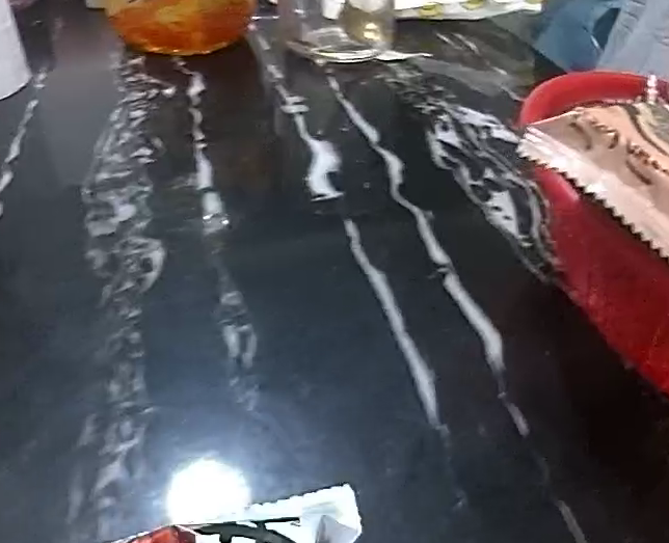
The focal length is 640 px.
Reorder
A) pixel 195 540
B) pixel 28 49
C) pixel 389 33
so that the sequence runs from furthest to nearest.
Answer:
pixel 28 49 > pixel 389 33 > pixel 195 540

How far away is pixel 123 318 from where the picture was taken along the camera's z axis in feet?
0.699

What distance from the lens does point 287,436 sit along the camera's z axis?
7.03 inches

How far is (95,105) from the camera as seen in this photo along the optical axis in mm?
349

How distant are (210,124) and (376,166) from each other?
92 millimetres

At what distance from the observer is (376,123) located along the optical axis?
1.081 ft

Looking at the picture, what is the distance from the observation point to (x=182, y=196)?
10.70 inches

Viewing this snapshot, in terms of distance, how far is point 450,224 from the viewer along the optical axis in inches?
10.31

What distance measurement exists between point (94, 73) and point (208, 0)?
89 millimetres

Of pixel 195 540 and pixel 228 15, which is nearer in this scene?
pixel 195 540

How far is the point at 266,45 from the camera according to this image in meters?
0.418

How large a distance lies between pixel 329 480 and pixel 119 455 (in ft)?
0.199

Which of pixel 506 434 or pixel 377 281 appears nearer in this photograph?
pixel 506 434

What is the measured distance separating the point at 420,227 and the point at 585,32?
1.490 meters

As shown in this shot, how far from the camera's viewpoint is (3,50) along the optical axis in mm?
357

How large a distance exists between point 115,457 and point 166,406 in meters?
0.023

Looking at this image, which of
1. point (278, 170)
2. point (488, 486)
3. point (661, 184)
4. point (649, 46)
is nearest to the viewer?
point (661, 184)

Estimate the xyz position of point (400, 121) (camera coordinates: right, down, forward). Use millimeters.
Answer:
(37, -79, 331)

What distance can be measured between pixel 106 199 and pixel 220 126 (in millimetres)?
80

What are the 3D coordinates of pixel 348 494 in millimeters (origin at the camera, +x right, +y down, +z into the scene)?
(4, 44, 123)

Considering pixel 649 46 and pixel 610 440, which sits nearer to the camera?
pixel 610 440

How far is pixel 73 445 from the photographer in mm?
171

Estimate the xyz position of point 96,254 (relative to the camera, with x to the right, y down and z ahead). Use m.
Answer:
(-0.093, -0.008, 0.240)
